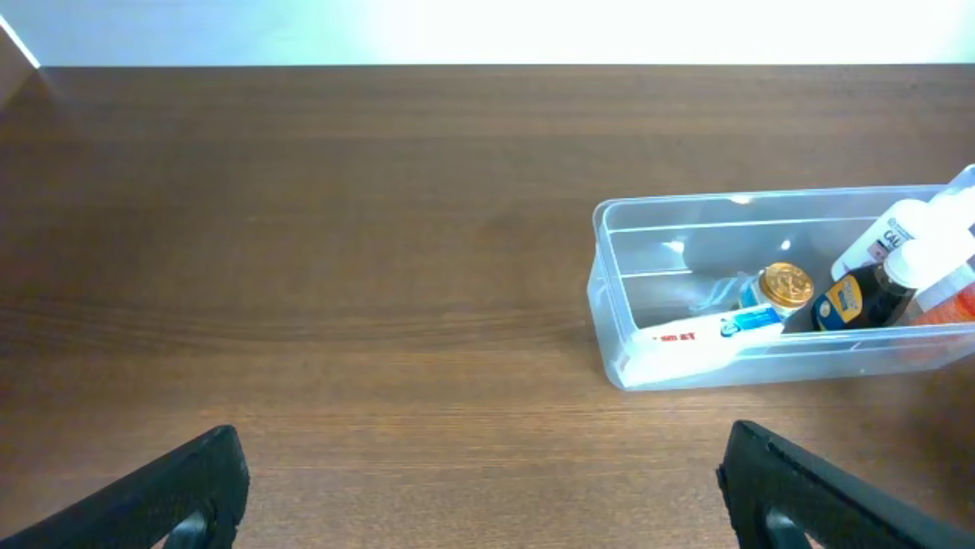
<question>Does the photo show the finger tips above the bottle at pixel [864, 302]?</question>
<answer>No.</answer>
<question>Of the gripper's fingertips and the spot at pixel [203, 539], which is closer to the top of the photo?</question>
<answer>The gripper's fingertips are closer to the top edge than the spot at pixel [203, 539].</answer>
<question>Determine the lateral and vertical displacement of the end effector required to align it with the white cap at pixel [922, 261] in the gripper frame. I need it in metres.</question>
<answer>Go 0.309 m right and 0.072 m down.</answer>
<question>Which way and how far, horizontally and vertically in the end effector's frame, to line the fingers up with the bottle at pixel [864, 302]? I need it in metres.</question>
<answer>It's 0.292 m right and 0.114 m down.</answer>
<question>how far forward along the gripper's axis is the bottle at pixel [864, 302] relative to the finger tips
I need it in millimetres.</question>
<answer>About 263 mm, forward only.</answer>
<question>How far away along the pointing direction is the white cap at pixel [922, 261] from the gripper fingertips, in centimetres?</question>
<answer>I'd say 24.8 cm.</answer>
